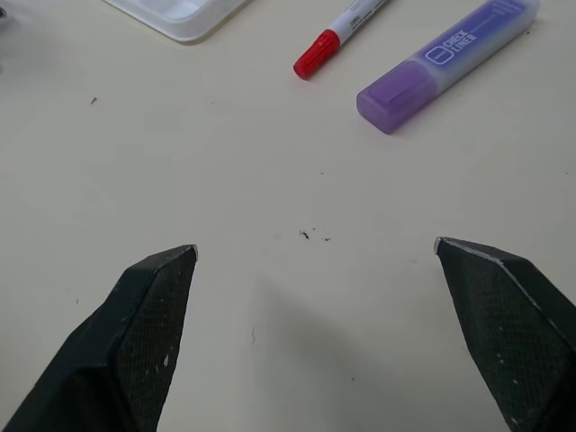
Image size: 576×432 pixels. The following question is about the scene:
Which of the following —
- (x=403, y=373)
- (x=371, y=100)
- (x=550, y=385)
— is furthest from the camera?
(x=371, y=100)

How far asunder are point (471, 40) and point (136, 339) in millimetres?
201

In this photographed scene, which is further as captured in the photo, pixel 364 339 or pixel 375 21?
pixel 375 21

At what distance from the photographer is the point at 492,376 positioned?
0.251 feet

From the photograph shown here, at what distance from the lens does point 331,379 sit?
0.406ft

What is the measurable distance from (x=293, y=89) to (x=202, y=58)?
7.3 centimetres

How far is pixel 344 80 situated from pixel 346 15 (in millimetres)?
41

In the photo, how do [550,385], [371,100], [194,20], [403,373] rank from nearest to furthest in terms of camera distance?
[550,385], [403,373], [371,100], [194,20]

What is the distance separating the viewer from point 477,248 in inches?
3.40

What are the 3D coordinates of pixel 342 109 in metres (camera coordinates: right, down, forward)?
(0.032, -0.058, 0.193)

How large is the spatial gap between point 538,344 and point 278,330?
3.71 inches

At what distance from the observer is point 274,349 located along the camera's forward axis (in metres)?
0.136

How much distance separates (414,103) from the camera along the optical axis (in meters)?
0.174

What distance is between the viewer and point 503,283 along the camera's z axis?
0.238 feet

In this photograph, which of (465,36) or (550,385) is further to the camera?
(465,36)

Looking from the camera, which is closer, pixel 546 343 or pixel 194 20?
pixel 546 343

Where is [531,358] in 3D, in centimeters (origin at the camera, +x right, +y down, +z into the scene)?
(4.5, 2.6, 6.5)

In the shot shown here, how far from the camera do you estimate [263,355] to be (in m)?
0.135

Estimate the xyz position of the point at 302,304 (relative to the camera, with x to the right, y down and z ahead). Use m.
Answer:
(0.008, 0.036, 0.146)

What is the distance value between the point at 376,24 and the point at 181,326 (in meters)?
0.211

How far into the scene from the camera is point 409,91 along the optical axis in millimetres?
174

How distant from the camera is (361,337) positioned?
5.12 inches

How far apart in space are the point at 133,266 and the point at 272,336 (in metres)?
0.078
